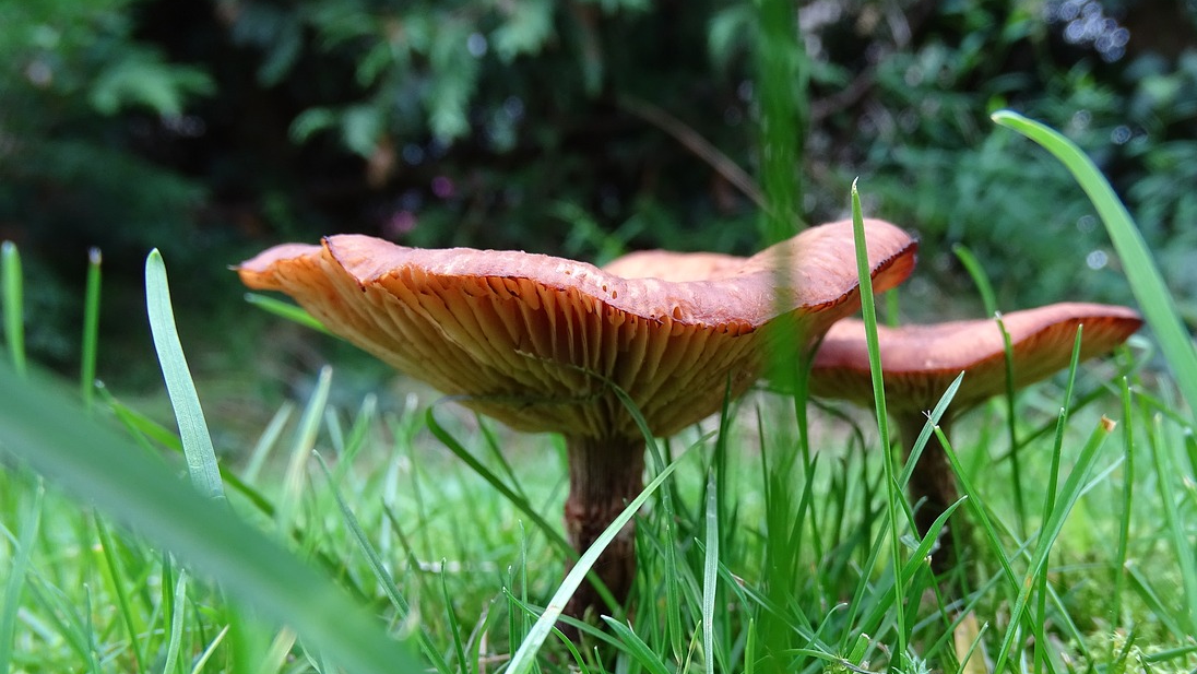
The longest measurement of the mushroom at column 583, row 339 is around eight centimetres.
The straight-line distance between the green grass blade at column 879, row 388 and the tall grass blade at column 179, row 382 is seven centimetres.
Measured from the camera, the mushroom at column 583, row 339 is eleven centimetres away.
